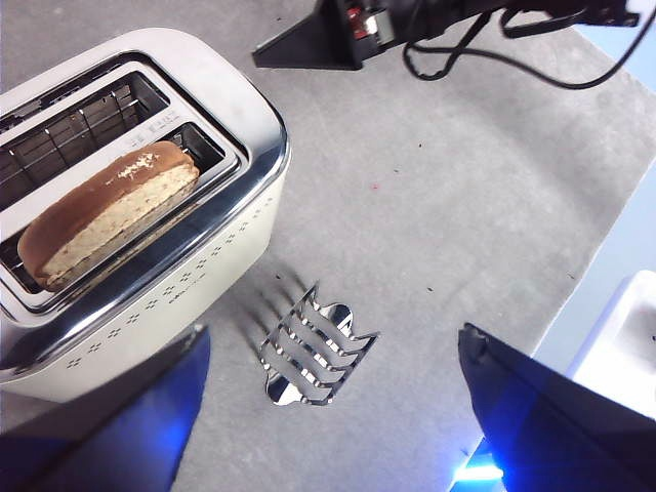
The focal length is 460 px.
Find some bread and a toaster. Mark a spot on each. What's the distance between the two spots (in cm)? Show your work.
Bread: at (100, 214), depth ≈ 23.1 cm
Toaster: at (133, 92), depth ≈ 33.6 cm
Gap in the image plane ≈ 9.9 cm
Depth gap = 33.6 − 23.1 = 10.5 cm
Distance = √(gap in the image plane² + depth gap²) = √(9.9² + 10.5²) = 14.4 cm
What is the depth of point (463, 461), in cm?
45.0
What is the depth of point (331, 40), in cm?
35.6
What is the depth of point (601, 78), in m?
0.69
